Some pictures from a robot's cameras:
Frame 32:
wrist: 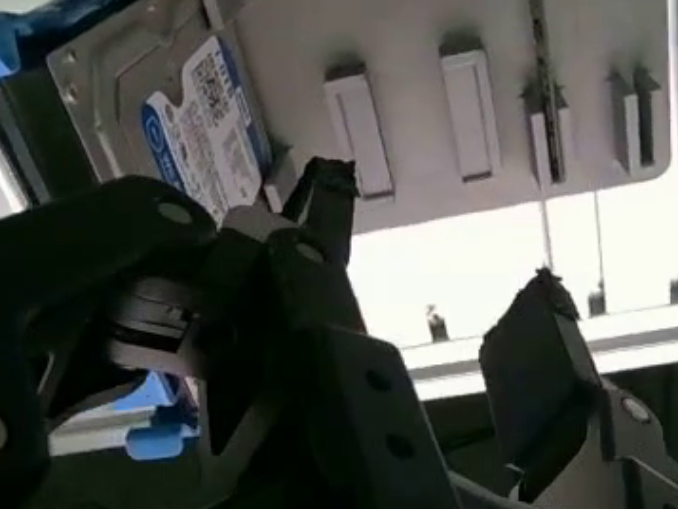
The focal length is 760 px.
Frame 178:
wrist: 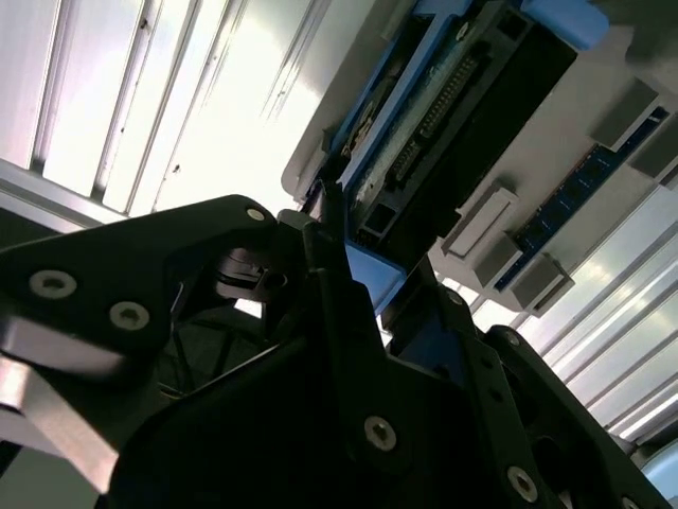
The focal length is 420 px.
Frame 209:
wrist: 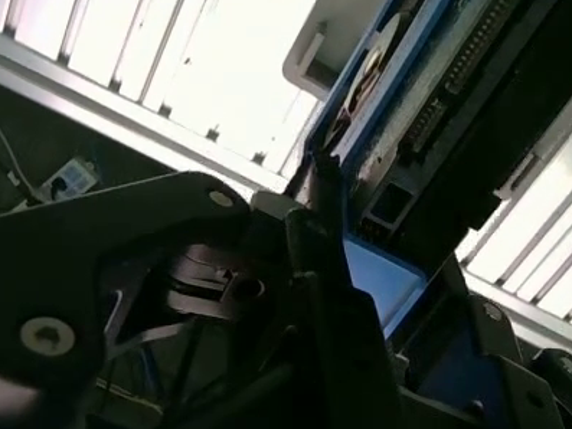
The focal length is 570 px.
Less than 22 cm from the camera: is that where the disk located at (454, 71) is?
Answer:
Yes.
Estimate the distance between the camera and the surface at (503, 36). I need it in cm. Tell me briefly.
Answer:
About 9.9 cm.
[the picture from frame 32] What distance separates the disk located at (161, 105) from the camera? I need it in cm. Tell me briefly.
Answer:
I'd say 22.2 cm.
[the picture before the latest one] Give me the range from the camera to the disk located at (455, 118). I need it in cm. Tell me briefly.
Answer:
Maybe 10.2 cm.
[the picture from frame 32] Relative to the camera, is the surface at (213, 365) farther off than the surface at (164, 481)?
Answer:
No.
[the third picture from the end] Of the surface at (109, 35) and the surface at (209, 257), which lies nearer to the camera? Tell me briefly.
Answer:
The surface at (209, 257) is nearer the lens.
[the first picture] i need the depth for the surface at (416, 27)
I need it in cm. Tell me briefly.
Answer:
Roughly 30.2 cm.
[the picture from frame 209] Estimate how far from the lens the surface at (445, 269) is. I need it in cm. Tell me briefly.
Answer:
It's 13.5 cm away.
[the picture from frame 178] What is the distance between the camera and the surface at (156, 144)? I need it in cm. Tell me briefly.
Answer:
The camera is 26.6 cm from the surface at (156, 144).
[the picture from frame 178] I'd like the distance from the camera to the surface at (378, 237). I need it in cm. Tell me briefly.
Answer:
I'd say 11.7 cm.
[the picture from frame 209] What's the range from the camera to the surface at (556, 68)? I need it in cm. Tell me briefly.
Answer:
Maybe 9.8 cm.
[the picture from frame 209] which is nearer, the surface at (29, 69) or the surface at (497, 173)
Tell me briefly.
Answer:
Pretty sure it's the surface at (497, 173).
